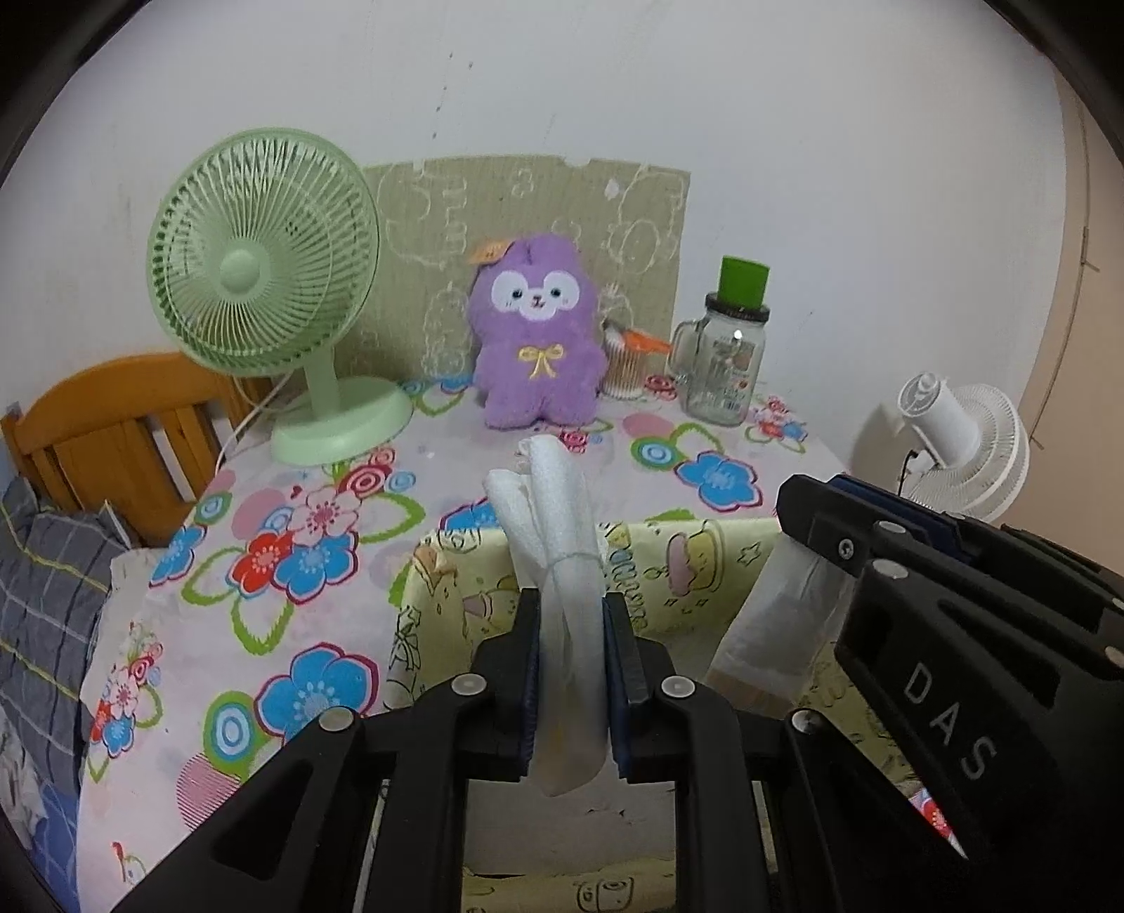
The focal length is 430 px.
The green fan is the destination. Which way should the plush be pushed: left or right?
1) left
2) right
1
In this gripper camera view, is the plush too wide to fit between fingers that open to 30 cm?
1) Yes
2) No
2
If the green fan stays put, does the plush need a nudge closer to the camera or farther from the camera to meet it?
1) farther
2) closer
2
